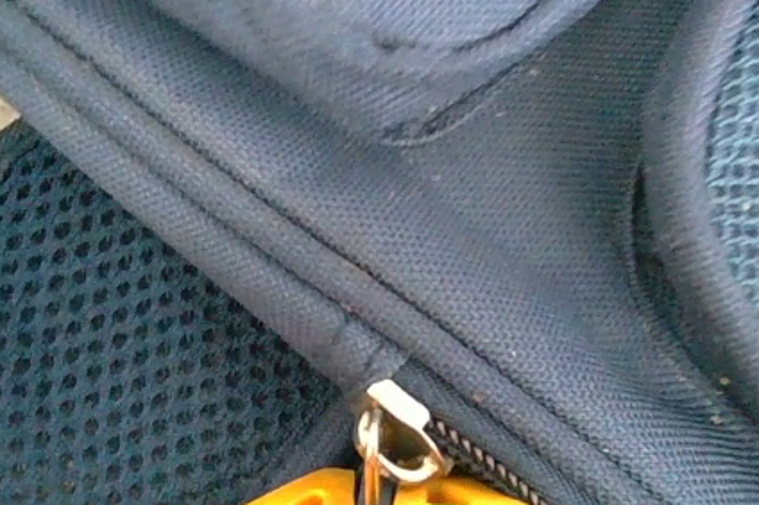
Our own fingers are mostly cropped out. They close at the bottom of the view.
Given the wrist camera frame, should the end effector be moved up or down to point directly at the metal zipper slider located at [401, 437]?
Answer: up
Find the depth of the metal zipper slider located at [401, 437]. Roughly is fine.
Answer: around 0.08 meters
